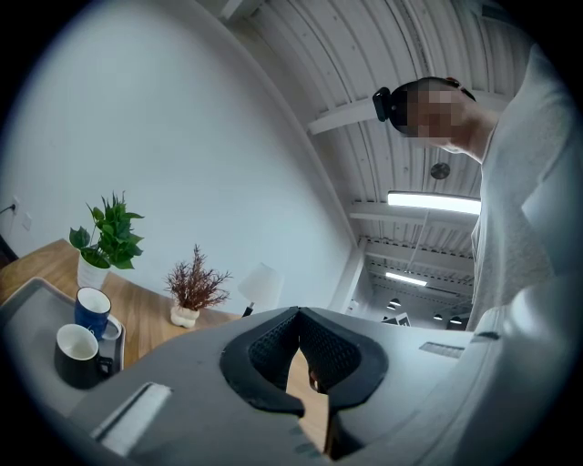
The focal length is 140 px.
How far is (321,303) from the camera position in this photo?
226.5cm

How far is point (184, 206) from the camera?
790 millimetres

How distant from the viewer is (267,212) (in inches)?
51.02

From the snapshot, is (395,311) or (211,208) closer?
(211,208)

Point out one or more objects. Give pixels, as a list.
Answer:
- tray [28, 304]
- blue cup [91, 312]

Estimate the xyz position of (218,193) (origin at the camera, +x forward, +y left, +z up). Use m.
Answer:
(0.953, 0.580, 0.309)

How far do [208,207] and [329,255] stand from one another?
1931 millimetres

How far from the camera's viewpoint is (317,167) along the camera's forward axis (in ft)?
5.81

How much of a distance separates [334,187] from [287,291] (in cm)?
163.0

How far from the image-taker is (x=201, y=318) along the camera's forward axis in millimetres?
487

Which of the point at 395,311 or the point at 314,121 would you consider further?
the point at 395,311

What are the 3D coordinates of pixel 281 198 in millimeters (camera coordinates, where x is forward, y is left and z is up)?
(1409, 126, 365)

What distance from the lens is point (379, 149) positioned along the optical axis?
146.3 cm

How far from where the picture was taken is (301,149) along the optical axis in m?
1.55

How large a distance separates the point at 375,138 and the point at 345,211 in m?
1.28

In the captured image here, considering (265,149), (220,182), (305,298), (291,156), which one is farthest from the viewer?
(305,298)

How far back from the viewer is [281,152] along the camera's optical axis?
1.34 meters

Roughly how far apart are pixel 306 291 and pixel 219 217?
5.001 ft
